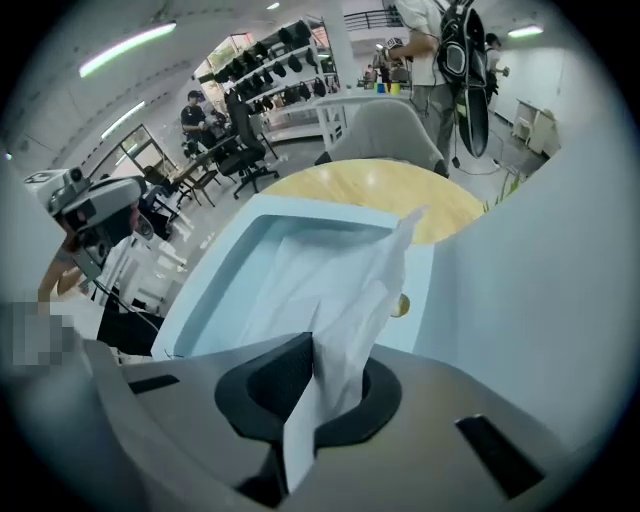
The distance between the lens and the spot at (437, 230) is 19 cm.
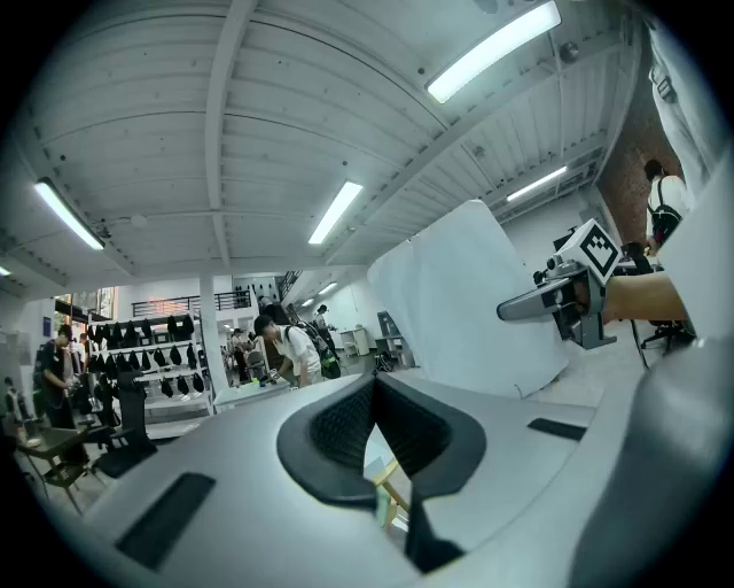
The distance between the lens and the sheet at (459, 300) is 23 cm.
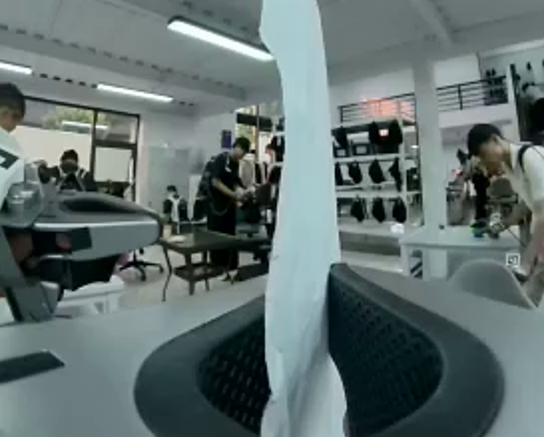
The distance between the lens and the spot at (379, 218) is 303 cm.
